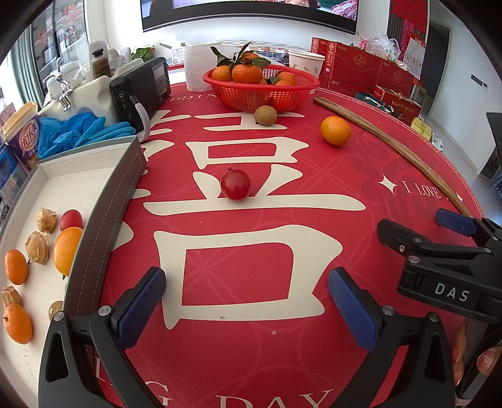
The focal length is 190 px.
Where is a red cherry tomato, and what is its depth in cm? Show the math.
Location: (235, 184)
Endpoints: (232, 168), (239, 200)
Size in pixels = sqrt((239 - 232)^2 + (200 - 168)^2) = 33 px
True size: about 2.5 cm
Depth = focal length * true size / size in pixels = 190 * 2.5 / 33 = 14.4 cm
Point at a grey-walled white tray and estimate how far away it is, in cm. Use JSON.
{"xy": [104, 220], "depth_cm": 10.8}
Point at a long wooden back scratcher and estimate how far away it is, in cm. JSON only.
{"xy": [405, 152], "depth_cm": 19.5}
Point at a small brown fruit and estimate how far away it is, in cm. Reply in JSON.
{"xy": [265, 115], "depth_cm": 20.4}
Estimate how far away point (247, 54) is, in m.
0.211
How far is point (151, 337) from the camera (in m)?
0.089
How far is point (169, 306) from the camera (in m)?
0.101
